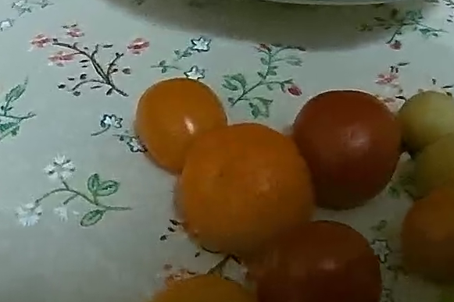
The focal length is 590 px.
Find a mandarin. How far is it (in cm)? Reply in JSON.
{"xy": [241, 190], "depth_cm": 17.6}
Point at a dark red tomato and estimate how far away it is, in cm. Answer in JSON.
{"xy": [319, 278], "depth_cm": 16.0}
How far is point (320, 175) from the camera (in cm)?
19.4
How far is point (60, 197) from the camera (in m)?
0.208
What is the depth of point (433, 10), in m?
0.287
